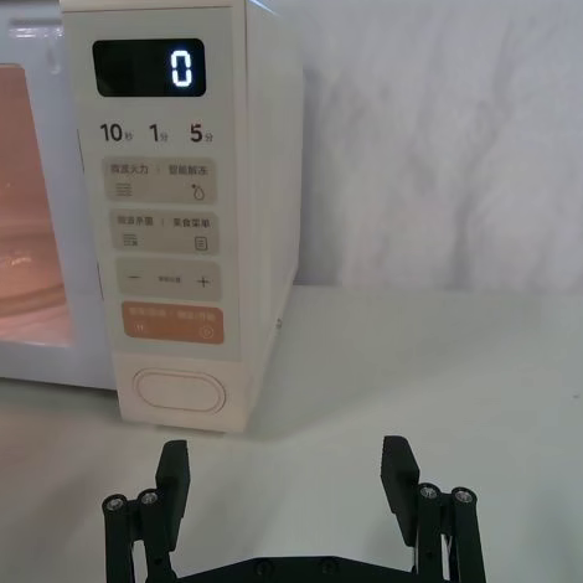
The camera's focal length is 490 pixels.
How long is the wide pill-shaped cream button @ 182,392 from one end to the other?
~0.058 m.
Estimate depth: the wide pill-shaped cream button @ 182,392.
~0.294 m.
